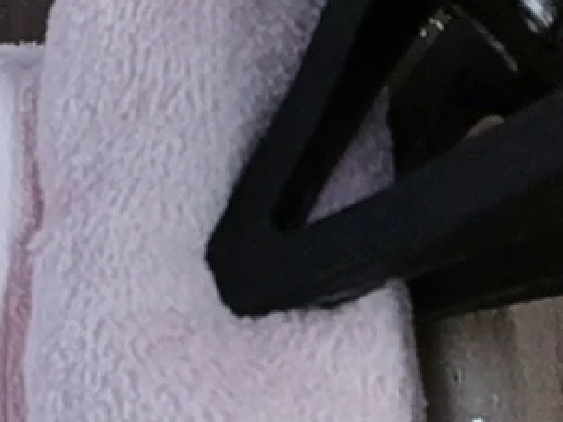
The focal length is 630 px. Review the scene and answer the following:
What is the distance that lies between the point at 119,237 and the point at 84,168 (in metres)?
0.015

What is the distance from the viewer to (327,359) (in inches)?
3.50

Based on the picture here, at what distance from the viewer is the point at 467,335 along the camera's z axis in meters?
0.145

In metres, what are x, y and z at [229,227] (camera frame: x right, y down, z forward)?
(-0.008, 0.003, 0.097)

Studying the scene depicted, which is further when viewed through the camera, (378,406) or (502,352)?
(502,352)

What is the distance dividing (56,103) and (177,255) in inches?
1.51

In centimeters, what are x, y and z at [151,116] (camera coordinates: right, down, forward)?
(-2.2, -1.6, 10.4)

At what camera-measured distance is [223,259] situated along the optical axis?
96 mm

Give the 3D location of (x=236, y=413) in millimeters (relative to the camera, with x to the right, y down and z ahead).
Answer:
(-6, 28, 84)

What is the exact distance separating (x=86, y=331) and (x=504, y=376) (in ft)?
0.337

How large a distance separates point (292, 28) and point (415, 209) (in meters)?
0.048

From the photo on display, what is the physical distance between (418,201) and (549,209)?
0.053 feet

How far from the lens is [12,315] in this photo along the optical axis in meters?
0.107

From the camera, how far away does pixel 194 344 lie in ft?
0.293

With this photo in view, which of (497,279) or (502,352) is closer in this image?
(497,279)

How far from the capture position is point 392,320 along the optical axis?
95 millimetres

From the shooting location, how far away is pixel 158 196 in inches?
3.93

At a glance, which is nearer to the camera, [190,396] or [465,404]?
[190,396]

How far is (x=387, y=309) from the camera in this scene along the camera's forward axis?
0.311 feet

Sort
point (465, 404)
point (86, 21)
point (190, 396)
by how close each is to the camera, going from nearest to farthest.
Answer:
1. point (190, 396)
2. point (86, 21)
3. point (465, 404)

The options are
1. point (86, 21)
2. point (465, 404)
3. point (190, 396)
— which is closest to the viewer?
point (190, 396)

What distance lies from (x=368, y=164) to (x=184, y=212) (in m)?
0.031

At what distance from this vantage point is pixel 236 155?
102 mm
